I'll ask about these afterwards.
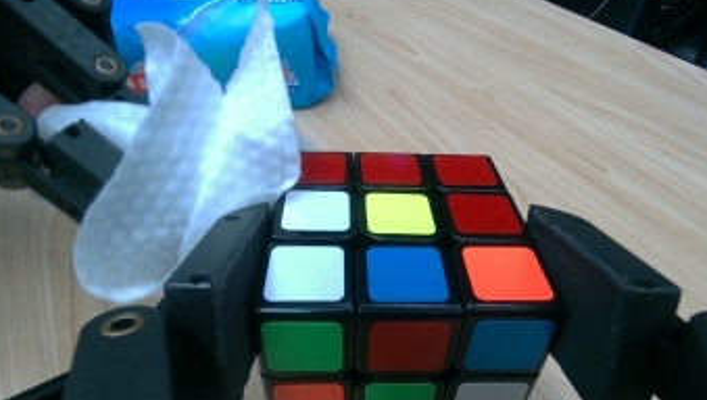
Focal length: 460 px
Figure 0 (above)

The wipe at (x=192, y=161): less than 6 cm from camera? No
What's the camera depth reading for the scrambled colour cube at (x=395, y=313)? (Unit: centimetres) I'd estimate 7.6 cm.
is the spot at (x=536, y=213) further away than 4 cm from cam Yes
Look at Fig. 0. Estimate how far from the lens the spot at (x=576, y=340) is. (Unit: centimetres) It's roughly 7.7 cm from the lens.
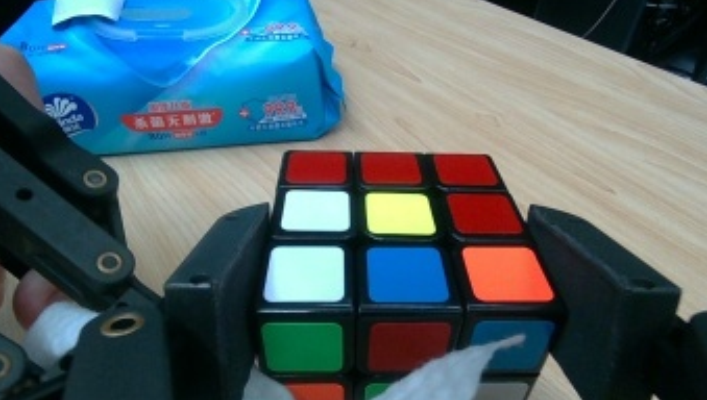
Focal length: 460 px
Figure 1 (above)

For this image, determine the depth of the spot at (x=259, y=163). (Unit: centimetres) 29.8 cm, roughly.
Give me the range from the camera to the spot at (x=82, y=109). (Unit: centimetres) I'd estimate 26.9 cm.
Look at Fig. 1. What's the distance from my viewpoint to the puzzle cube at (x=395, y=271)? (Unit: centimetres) That's 8.4 cm.
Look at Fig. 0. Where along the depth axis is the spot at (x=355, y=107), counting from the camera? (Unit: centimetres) Its depth is about 31.7 cm.
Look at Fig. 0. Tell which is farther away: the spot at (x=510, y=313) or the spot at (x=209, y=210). The spot at (x=209, y=210), it's more distant.
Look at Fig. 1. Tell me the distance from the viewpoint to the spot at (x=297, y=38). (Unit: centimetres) Maybe 28.2 cm.
